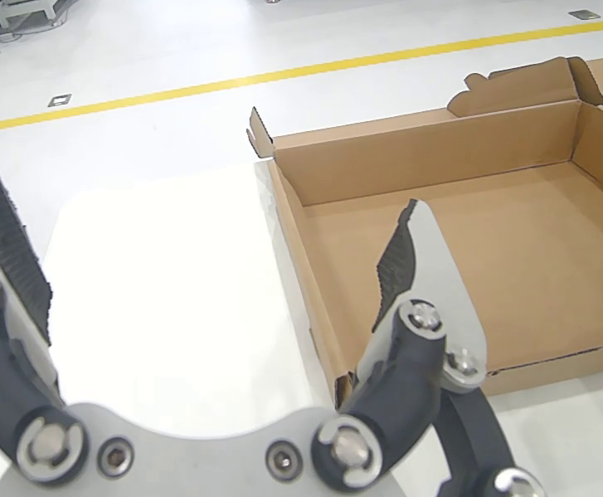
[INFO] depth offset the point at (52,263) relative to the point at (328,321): 11 centimetres
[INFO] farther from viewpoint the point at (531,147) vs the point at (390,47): The point at (390,47)
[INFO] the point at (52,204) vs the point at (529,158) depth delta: 95 centimetres
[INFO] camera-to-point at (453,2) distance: 250 centimetres
